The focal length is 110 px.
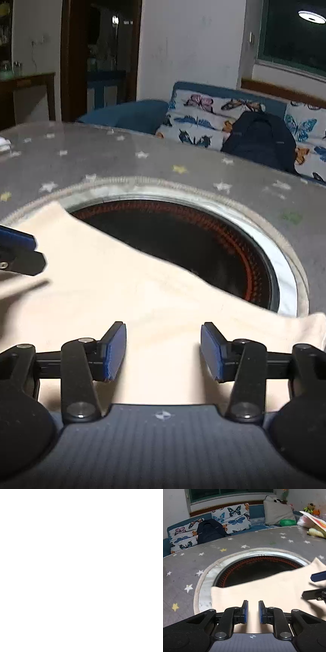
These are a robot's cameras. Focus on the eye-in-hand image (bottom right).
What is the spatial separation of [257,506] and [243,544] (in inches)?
66.27

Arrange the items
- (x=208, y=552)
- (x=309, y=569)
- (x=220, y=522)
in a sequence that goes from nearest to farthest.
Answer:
1. (x=309, y=569)
2. (x=208, y=552)
3. (x=220, y=522)

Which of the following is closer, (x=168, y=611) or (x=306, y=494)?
(x=168, y=611)

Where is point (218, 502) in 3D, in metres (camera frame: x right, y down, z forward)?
(-0.579, -1.471, 2.020)

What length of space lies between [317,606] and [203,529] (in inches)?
57.85

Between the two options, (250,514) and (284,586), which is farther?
(250,514)

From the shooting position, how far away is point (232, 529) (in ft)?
5.211

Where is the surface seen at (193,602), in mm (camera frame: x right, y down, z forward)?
(-108, 65, 208)

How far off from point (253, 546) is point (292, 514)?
189.9 centimetres

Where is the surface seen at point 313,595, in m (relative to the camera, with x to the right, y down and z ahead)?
(0.111, 0.039, 0.151)

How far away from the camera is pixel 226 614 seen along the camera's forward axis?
0.287 feet

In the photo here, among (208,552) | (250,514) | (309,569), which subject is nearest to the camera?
(309,569)

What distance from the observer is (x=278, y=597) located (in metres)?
0.192

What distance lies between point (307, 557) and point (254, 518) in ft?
5.715

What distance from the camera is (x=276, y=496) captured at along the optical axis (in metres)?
2.337

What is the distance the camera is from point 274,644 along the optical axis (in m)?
0.049

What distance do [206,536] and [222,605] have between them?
131.6 cm

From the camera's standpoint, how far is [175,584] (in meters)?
0.263

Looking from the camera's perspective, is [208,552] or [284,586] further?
[208,552]

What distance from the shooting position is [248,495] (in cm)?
212.7

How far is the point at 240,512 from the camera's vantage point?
1.588 meters

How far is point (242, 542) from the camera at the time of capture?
1.372 feet

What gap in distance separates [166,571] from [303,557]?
1.503 ft
